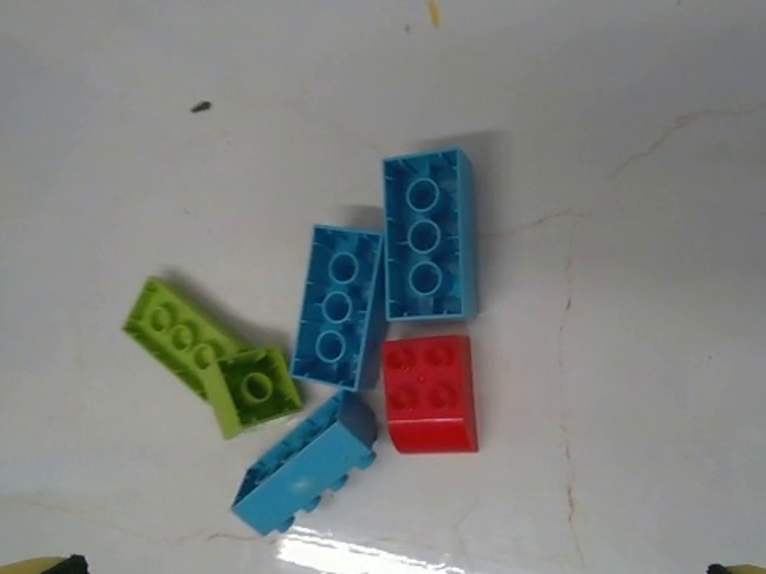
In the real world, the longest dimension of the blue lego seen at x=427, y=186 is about 0.064 meters.
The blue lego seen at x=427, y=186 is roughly 0.034 meters across.
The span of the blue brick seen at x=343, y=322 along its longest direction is 0.063 meters.
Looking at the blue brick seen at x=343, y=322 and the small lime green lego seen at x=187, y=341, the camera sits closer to the blue brick.
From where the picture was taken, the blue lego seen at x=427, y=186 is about 0.241 meters away.
